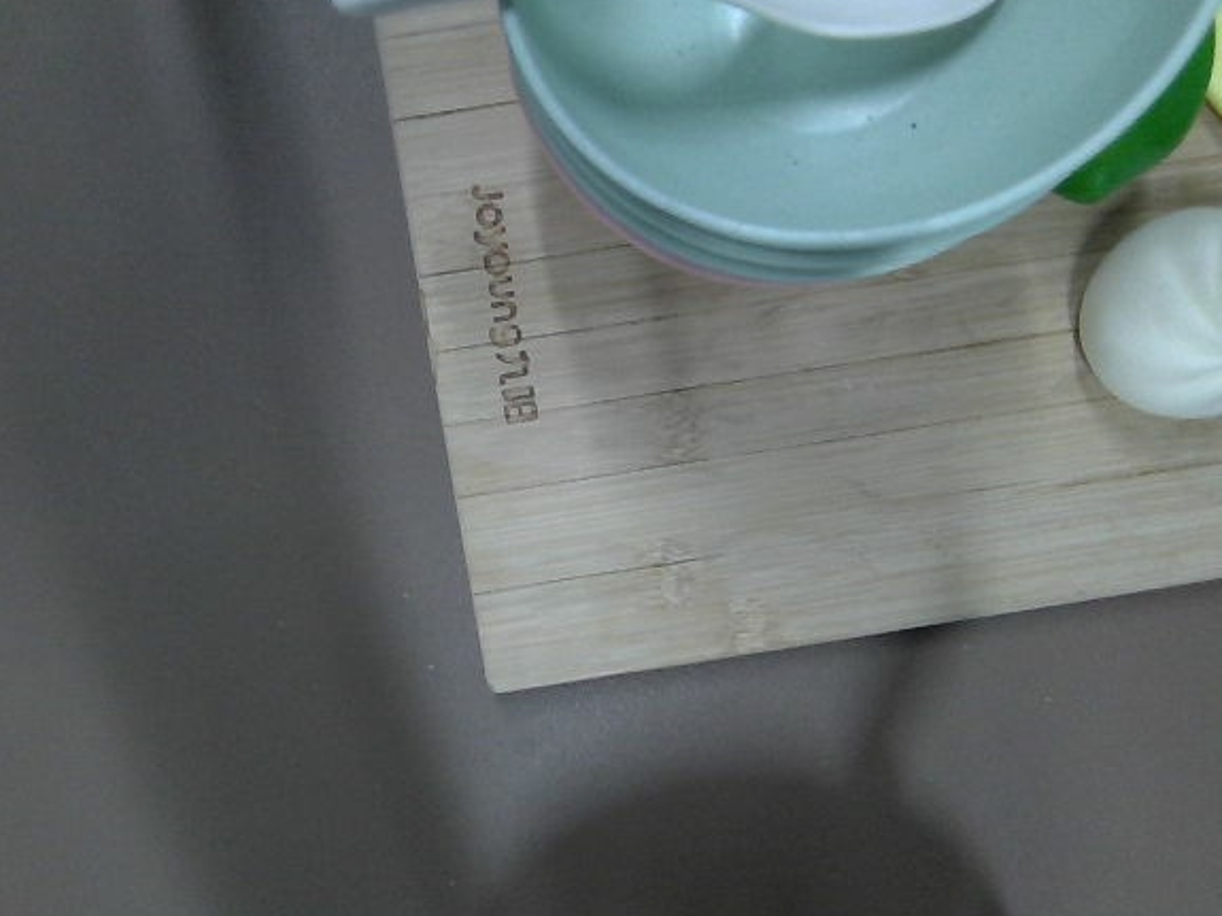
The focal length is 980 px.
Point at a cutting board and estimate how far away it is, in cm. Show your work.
Pixel: (704, 468)
Edges: (432, 355), (1106, 250)
Apparent size = sqrt((1106 - 432)**2 + (355 - 250)**2) = 682 px
Actual size ~ 20.4 cm
Distance = focal length * actual size / apparent size = 980 * 20.4 / 682 = 29.3 cm
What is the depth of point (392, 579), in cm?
32.0
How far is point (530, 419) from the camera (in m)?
0.30
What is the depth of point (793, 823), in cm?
33.5
